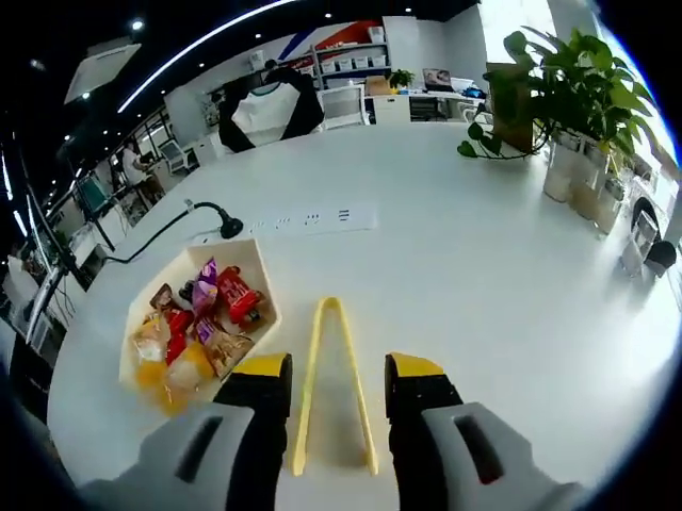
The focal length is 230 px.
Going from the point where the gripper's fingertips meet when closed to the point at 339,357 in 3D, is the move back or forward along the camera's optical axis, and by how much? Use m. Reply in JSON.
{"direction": "forward", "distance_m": 0.026}

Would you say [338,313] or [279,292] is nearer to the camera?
[338,313]

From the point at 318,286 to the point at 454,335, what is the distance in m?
0.128

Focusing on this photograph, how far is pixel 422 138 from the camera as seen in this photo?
50.1cm

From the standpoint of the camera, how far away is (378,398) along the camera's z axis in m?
0.126

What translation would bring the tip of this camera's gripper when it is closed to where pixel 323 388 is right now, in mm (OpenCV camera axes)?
(-22, 39, 10)

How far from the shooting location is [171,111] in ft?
10.751

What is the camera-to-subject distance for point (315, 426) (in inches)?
4.59

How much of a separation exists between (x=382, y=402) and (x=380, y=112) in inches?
99.56

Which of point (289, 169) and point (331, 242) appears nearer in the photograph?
point (331, 242)

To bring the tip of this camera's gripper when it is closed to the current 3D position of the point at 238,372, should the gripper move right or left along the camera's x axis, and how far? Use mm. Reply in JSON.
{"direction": "left", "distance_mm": 53}

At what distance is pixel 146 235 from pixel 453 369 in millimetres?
651

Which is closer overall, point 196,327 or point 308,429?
point 308,429

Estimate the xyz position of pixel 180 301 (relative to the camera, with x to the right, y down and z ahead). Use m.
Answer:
(-0.196, 0.059, 0.224)

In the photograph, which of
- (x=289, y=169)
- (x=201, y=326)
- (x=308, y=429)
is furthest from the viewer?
(x=289, y=169)

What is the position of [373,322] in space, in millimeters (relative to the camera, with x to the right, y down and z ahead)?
(28, 54, 171)

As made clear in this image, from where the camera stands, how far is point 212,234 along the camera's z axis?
32.3cm

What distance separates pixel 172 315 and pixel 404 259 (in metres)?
0.247

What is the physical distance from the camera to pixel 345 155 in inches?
18.38

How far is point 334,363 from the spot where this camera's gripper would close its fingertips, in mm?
37

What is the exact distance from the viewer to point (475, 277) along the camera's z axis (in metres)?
0.180

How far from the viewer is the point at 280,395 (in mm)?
67

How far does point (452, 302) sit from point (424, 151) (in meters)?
0.382

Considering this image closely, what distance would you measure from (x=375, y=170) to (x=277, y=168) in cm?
24.7

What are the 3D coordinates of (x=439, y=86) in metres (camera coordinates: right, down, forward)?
(1.220, -2.024, 1.932)

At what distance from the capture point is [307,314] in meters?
0.187

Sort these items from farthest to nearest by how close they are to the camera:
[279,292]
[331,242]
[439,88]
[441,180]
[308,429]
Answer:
[439,88]
[441,180]
[331,242]
[279,292]
[308,429]
